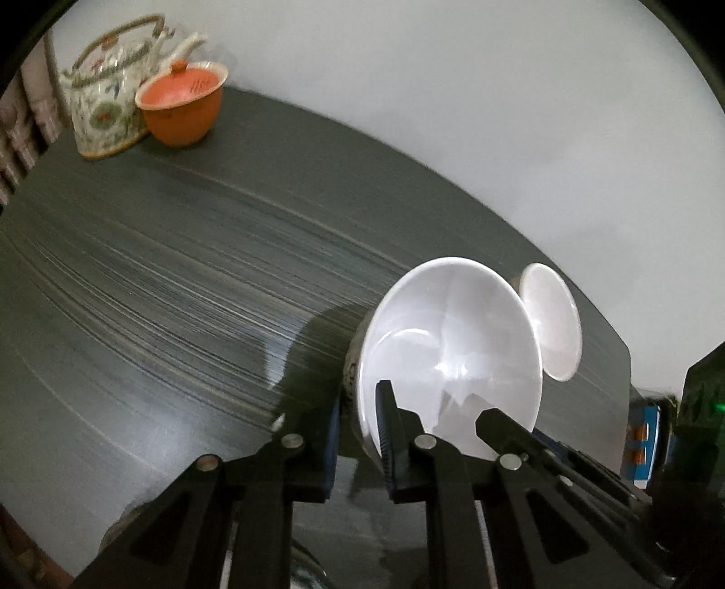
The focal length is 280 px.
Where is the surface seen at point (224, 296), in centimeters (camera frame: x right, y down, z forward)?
(-9.4, -0.8, 18.2)

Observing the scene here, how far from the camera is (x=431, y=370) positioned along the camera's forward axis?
17.9 centimetres

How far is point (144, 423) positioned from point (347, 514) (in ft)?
0.494

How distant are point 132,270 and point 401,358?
0.204m

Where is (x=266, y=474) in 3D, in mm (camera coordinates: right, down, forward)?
(-24, 43, 61)

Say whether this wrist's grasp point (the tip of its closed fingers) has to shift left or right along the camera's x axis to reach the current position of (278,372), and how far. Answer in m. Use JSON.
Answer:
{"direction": "left", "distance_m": 0.054}

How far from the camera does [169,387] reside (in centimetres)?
14.7

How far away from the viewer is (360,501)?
0.546 ft

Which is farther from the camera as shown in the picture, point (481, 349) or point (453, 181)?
point (453, 181)

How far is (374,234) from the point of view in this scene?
0.246 m

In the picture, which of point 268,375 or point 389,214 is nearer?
point 268,375

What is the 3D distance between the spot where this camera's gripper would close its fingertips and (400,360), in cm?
5.0

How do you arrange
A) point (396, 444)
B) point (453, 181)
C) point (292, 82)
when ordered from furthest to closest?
point (453, 181) → point (292, 82) → point (396, 444)

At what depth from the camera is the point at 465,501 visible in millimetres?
50

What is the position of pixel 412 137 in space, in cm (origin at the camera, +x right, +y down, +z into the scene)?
(5.9, -19.2, 27.3)

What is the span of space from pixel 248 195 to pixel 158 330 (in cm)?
13.2

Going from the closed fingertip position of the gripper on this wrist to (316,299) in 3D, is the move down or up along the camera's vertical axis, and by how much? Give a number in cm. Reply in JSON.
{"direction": "up", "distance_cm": 4.1}

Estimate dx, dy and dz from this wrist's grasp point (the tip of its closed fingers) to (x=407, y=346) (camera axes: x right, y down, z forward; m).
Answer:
(0.030, -0.010, 0.045)

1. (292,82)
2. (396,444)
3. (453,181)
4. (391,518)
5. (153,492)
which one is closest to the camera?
(396,444)

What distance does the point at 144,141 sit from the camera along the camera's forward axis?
18.7 centimetres

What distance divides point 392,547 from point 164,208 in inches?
12.84

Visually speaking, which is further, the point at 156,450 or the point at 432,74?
the point at 432,74

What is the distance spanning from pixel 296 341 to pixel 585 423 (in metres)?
0.420

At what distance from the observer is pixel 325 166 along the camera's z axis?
0.255 meters

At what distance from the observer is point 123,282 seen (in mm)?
153

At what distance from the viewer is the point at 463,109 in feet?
0.724

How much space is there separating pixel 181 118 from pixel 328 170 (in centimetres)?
15.2
